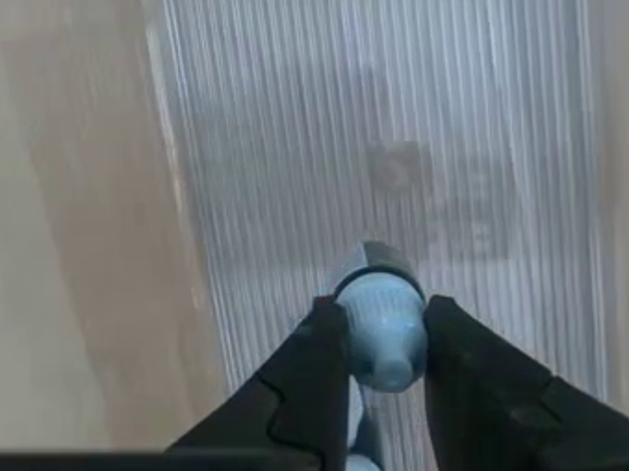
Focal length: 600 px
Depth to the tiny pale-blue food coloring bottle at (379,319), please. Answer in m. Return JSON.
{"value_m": 0.098}

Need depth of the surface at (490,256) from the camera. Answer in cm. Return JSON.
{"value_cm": 18.0}

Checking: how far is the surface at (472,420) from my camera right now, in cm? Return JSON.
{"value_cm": 7.6}

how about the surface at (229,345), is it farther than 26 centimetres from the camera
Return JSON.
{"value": false}

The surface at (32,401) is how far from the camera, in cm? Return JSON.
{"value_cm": 19.3}

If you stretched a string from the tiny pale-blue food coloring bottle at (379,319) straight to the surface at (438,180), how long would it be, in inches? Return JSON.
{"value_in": 3.4}

